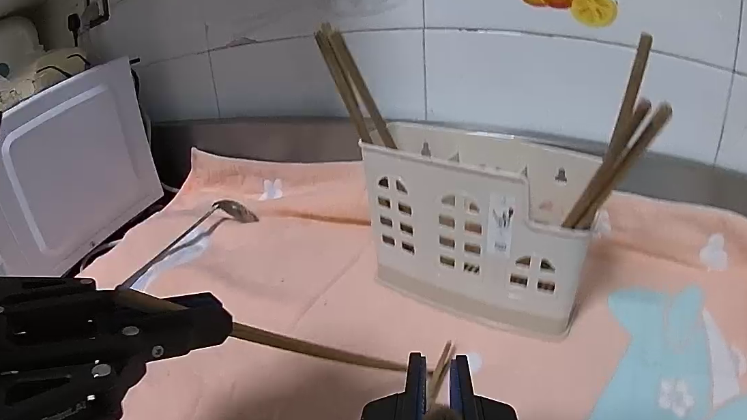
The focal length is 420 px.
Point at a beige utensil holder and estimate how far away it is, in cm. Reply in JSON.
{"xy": [465, 212], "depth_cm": 31.1}
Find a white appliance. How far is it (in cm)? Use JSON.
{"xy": [86, 178], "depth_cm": 42.6}
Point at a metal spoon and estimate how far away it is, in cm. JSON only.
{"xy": [234, 208], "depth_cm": 48.1}
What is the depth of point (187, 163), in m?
0.586
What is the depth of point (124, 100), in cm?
45.2
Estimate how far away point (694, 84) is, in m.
0.337
